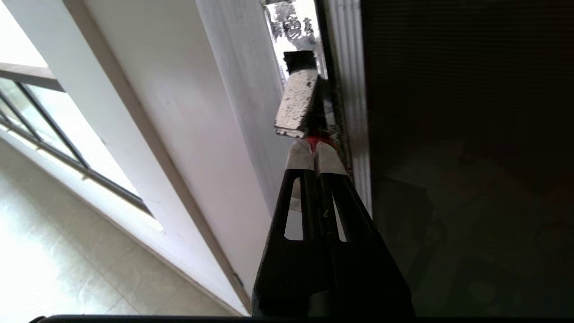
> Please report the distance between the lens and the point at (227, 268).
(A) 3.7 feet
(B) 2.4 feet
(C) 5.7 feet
A
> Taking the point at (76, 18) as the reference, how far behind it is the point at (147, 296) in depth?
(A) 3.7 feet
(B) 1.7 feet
A
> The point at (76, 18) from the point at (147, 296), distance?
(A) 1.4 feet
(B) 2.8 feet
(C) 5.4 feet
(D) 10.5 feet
C
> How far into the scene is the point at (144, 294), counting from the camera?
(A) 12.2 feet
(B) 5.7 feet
B
